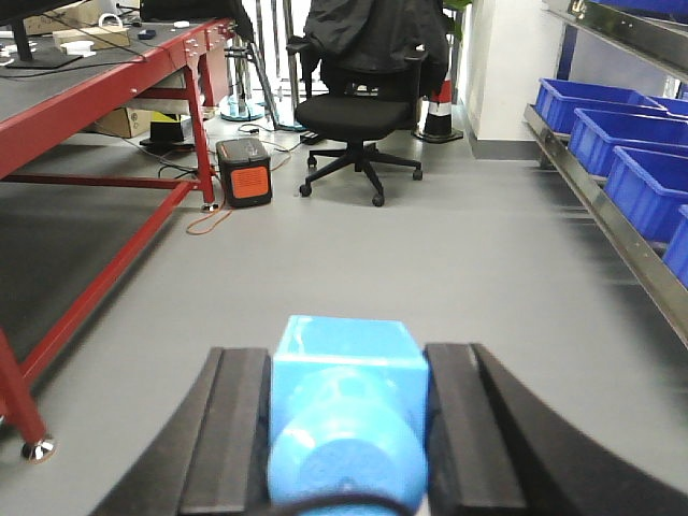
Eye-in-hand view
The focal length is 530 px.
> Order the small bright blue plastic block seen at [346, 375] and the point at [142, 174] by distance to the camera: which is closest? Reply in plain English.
Looks like the small bright blue plastic block seen at [346, 375].
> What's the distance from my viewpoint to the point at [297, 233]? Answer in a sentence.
It's 2.33 m away.
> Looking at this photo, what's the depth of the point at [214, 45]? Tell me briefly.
Roughly 2.42 m.
